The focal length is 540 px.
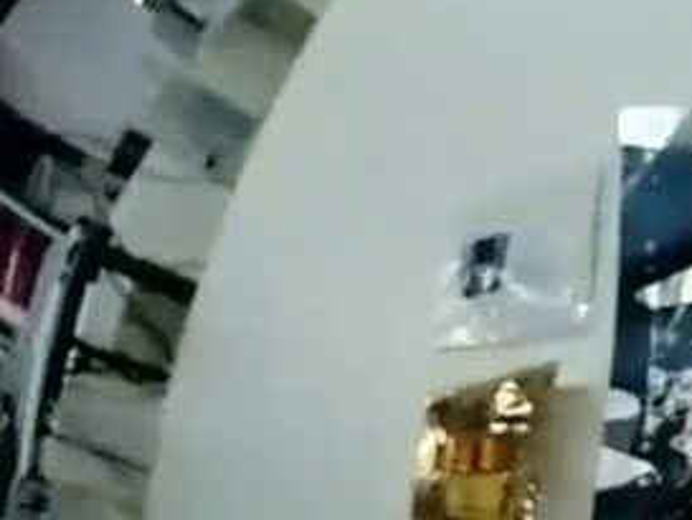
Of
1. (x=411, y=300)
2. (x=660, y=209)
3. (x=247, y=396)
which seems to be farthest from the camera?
(x=247, y=396)

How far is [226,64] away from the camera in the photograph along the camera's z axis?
3243 mm

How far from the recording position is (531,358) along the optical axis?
6.12 inches

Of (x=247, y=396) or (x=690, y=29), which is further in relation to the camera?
(x=247, y=396)

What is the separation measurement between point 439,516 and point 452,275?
0.299 ft

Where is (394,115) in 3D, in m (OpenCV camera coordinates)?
(0.026, -0.086, 0.315)

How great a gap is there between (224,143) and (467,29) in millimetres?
3924

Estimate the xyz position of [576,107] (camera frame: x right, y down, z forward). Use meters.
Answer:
(0.086, -0.061, 0.189)

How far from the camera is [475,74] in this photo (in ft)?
0.863

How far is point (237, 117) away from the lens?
3.885m

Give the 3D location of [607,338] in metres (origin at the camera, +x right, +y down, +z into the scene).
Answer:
(0.072, 0.022, 0.136)

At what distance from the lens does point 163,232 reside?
191.9 centimetres

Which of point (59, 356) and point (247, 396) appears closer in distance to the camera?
point (247, 396)

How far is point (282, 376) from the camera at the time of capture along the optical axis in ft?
0.941

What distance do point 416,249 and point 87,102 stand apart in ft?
13.762

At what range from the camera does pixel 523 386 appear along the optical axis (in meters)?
0.148

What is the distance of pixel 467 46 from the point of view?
0.940 feet

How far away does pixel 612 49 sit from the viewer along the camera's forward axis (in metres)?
0.187

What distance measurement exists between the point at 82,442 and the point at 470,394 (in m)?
1.752

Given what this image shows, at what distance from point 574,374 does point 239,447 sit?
219mm

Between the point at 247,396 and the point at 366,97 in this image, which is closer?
the point at 247,396

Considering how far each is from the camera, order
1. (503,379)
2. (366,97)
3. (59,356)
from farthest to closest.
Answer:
(59,356) → (366,97) → (503,379)

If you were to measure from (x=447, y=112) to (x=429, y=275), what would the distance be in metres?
0.097
